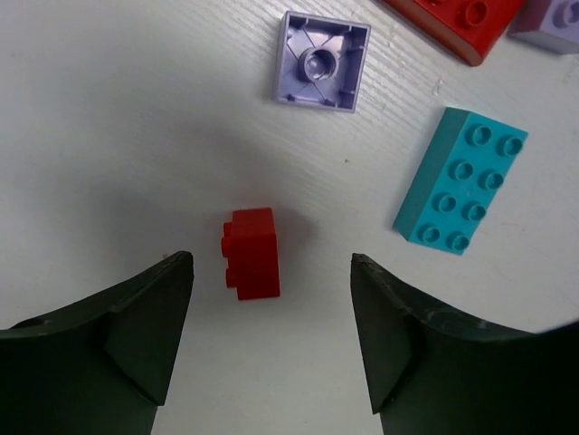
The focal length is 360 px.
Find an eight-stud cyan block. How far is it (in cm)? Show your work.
Position in the image: (461, 192)
Endpoints: (429, 246), (488, 119)
Apparent size = √((488 − 429)² + (246 − 119)²) = 140 px
Physical size ≈ 6.1 cm
Distance = focal length × physical size ÷ apparent size = 360 × 6.1 ÷ 140 = 15.7 cm
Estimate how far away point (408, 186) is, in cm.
17.9
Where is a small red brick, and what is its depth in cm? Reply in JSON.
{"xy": [251, 252], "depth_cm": 15.1}
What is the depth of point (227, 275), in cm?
15.9
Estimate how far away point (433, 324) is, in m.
0.074
